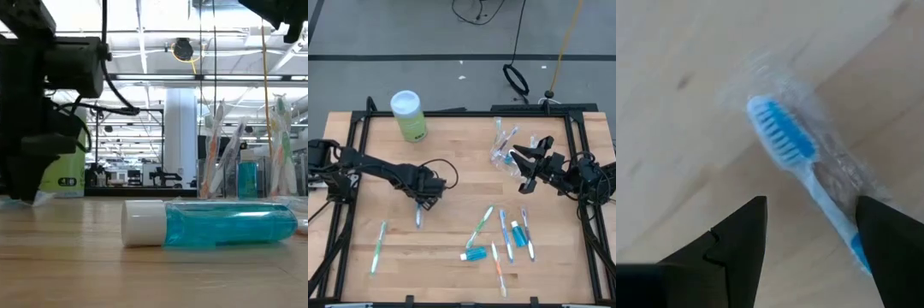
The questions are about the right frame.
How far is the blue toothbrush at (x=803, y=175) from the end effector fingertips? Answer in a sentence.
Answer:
Right now, the blue toothbrush at (x=803, y=175) is 1.2 cm from the gripper tips.
